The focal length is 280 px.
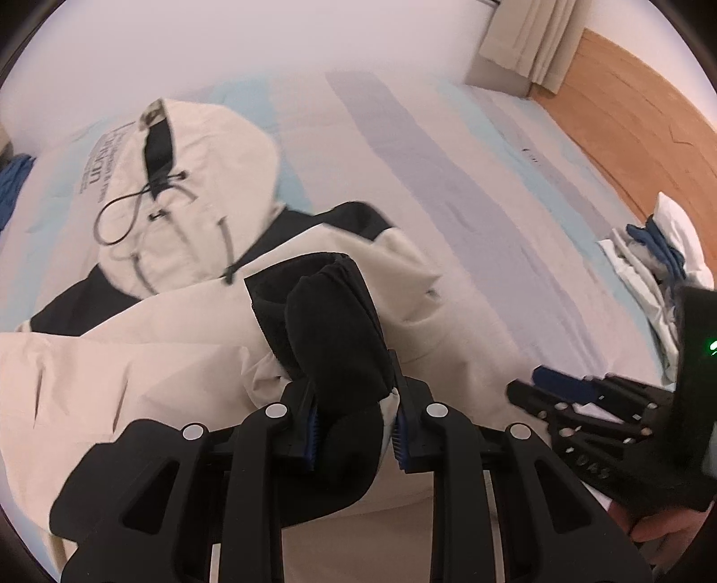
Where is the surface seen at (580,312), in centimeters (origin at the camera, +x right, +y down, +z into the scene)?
(26.3, 2.2, 24.4)

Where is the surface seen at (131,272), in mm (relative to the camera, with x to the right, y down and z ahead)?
(-207, -20, 187)

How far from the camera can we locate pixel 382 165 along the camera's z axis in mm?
335

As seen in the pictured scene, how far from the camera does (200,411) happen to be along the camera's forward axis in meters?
0.137

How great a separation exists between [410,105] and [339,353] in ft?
1.969

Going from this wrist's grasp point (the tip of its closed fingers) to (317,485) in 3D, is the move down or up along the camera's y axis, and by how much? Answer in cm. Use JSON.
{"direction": "down", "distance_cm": 3.2}

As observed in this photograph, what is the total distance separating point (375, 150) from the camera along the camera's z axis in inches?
13.98

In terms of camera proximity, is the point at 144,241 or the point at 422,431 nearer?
the point at 422,431

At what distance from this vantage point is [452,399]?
0.578 ft

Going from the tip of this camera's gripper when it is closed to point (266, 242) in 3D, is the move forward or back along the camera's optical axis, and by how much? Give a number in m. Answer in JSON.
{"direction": "forward", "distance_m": 0.099}

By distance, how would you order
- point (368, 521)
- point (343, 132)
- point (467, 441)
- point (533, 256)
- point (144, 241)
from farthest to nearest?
point (343, 132) → point (533, 256) → point (144, 241) → point (368, 521) → point (467, 441)

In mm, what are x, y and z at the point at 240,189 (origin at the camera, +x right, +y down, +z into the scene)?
(-105, -94, 219)

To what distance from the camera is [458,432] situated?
65 millimetres

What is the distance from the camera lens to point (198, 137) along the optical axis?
8.55 inches

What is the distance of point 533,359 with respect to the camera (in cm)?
20.4

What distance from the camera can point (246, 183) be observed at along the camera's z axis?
0.223 meters

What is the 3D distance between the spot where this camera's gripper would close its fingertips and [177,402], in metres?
0.117

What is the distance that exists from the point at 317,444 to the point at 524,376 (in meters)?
0.195

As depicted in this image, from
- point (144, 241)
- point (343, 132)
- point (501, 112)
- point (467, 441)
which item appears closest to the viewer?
point (467, 441)

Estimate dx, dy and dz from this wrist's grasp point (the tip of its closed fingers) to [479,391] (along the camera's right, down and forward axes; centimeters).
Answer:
(9.4, 4.0, 5.7)

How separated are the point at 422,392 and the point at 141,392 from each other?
0.570ft

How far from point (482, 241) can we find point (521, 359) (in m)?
0.135

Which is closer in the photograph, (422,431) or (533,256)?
(422,431)

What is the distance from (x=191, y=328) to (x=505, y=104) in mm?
1067

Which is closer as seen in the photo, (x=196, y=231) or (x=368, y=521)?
(x=368, y=521)

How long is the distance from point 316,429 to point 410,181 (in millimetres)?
315

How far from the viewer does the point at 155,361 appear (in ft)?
0.479
